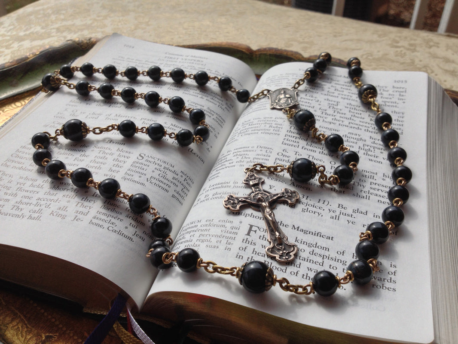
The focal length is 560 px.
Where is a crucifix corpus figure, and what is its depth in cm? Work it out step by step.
Location: (267, 213)
Edges: (246, 173), (292, 259)
Span in pixels = sqrt((292 - 246)^2 + (259 - 173)^2) = 98 px
Physical span ≈ 3.4 cm
Depth = focal length * physical span / span in pixels = 560 * 3.4 / 98 = 19.4 cm
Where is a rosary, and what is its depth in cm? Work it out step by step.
Location: (257, 198)
Edges: (34, 135), (402, 218)
Span in pixels = sqrt((402 - 34)^2 + (218 - 135)^2) = 377 px
Physical span ≈ 14.1 cm
Depth = focal length * physical span / span in pixels = 560 * 14.1 / 377 = 20.9 cm
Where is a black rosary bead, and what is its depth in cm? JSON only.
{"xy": [325, 283], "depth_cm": 17.4}
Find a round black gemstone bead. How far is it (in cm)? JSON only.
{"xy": [254, 276], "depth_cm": 17.3}
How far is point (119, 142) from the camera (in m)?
0.231
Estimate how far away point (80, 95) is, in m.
0.263
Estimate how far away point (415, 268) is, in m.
0.180
